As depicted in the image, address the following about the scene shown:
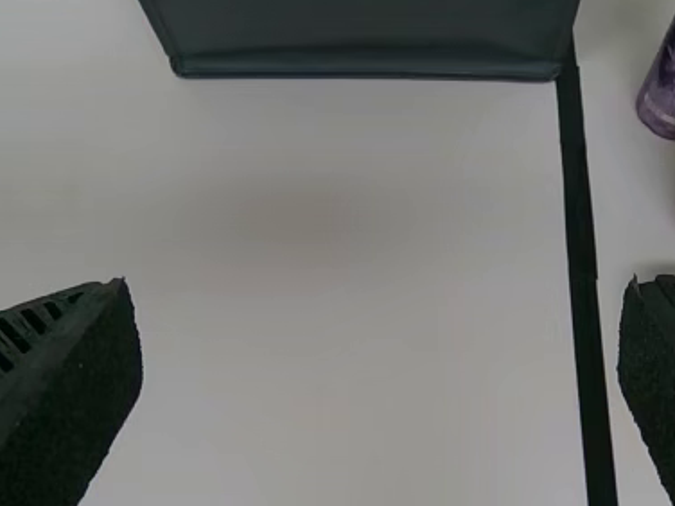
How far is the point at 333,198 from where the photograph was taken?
0.50 meters

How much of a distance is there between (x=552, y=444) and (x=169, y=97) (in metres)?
0.37

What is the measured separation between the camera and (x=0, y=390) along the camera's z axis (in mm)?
89

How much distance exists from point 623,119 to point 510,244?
13.7 cm

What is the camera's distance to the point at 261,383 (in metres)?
0.45

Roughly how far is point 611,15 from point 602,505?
1.234ft

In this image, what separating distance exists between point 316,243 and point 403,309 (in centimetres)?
7.5

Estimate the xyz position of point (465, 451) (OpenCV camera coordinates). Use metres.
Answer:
(0.077, 0.118, 0.414)

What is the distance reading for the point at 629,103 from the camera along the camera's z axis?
1.658ft

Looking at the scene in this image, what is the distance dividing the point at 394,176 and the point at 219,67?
15.7cm

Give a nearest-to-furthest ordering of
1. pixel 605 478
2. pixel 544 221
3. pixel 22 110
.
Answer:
1. pixel 605 478
2. pixel 544 221
3. pixel 22 110

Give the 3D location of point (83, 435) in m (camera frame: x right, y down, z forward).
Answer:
(-0.033, 0.024, 0.099)

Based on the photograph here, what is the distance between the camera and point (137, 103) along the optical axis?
0.55 meters

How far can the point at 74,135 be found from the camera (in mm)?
540

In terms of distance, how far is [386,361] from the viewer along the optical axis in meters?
0.44

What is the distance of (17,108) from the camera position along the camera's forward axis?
1.822 ft

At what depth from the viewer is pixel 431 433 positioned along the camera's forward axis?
421 mm

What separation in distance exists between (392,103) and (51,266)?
0.26 meters

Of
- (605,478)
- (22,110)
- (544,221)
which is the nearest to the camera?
(605,478)

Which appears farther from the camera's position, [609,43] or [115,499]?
[609,43]

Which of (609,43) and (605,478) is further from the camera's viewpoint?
(609,43)

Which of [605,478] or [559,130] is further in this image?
[559,130]

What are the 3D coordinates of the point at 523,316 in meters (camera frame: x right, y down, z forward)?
(0.120, 0.041, 0.446)
